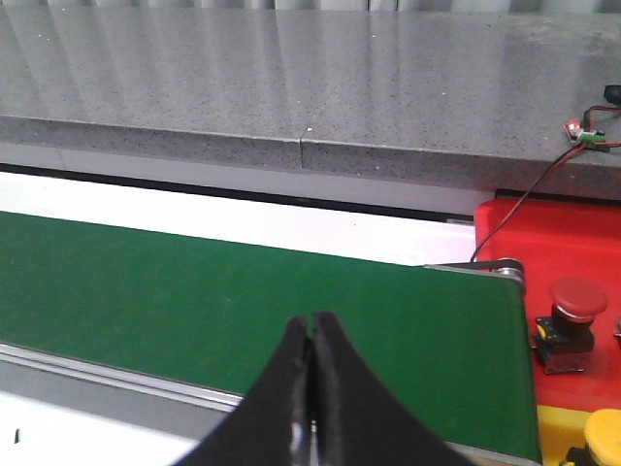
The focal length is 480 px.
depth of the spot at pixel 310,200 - 60.6 centimetres.
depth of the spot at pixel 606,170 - 46.6 centimetres.
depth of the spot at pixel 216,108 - 63.1 centimetres.
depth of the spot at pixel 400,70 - 71.7 centimetres.
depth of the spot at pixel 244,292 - 38.6 centimetres.
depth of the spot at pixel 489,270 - 39.4 centimetres.
